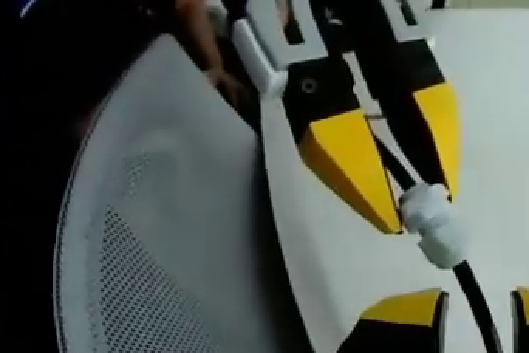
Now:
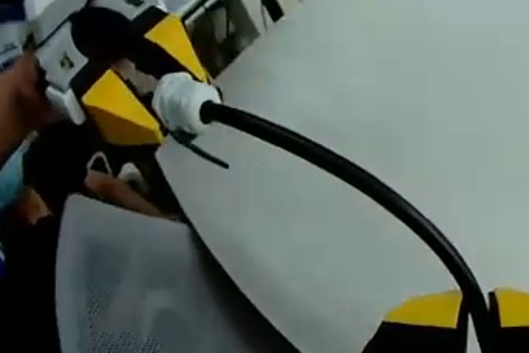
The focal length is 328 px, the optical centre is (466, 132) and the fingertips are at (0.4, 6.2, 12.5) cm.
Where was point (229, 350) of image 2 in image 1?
[247, 316]
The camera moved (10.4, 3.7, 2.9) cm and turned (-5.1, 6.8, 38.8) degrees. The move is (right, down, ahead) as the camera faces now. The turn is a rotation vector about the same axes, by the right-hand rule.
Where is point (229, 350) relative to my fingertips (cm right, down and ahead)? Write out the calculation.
In image 1: (247, 316)
Lens distortion: too large to triangulate
Depth by eye ≈ 16.6 cm
Right of the camera ≈ -19.0 cm
Down from the camera ≈ 17.6 cm
From the fingertips = (right, down, depth) - fingertips = (-19.0, 17.6, 16.6) - (0.4, 6.2, 12.5) = (-19.4, 11.4, 4.1) cm
Would the fingertips close on that exact spot? no
